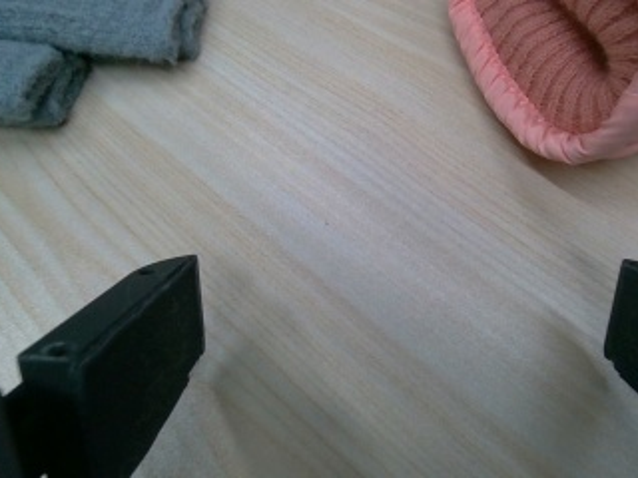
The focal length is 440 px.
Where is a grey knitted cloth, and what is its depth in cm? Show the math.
Position in the image: (10, 82)
Opposite edges: (5, 124), (15, 41)
Size in the image = √((15 − 5)² + (124 − 41)²) = 84 px
Real size ≈ 2.6 cm
Distance from the camera = focal length × real size / size in the image = 440 × 2.6 / 84 = 13.6 cm
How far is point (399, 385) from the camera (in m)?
0.101
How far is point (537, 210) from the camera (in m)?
0.120
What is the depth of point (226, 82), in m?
0.143
